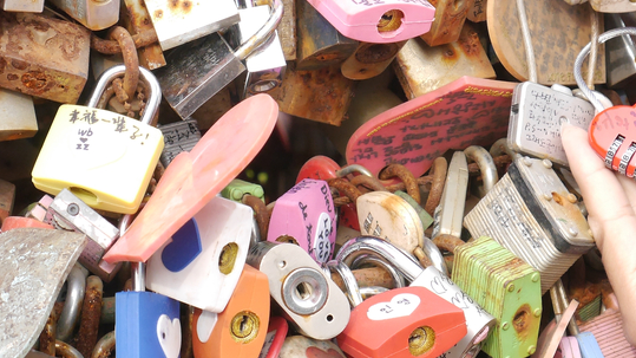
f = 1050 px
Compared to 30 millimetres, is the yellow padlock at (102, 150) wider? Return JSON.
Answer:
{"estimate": true}
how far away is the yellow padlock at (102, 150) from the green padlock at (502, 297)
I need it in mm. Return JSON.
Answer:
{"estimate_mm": 168}
